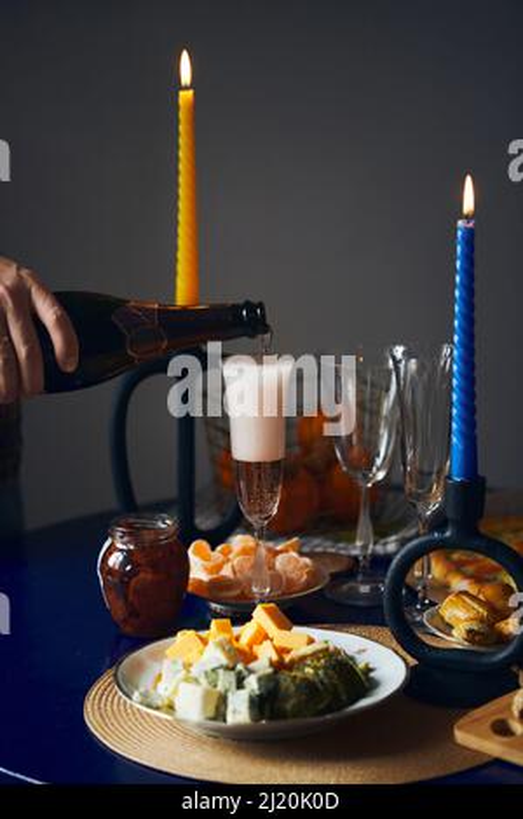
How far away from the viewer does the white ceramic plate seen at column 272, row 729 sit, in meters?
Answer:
Relative to the camera, the white ceramic plate seen at column 272, row 729 sits at a depth of 1.52 m.
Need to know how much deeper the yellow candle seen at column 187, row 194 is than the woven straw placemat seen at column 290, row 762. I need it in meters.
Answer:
The range offset of the yellow candle seen at column 187, row 194 beyond the woven straw placemat seen at column 290, row 762 is 0.33 m.
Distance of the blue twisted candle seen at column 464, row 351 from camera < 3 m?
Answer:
yep
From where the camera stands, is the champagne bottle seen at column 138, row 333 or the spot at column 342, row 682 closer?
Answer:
Of the champagne bottle seen at column 138, row 333 and the spot at column 342, row 682, the one in front from the camera's view is the spot at column 342, row 682.
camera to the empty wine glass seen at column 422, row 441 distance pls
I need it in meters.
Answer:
Measured from the camera, the empty wine glass seen at column 422, row 441 is 1.85 m away.
